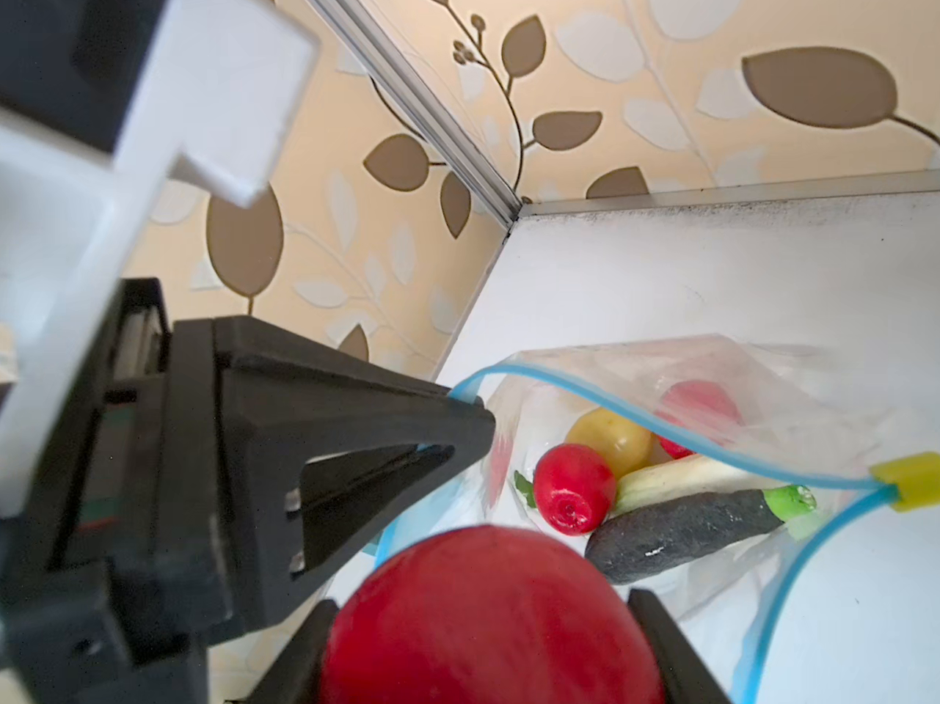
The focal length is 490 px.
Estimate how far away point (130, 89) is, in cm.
6.9
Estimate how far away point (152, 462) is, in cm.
8.9
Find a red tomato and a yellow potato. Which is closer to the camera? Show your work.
Red tomato: pixel (492, 677), depth ≈ 6.7 cm
Yellow potato: pixel (614, 436), depth ≈ 39.2 cm
Comparison: 6.7 < 39.2
Answer: red tomato
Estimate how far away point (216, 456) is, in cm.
9.2
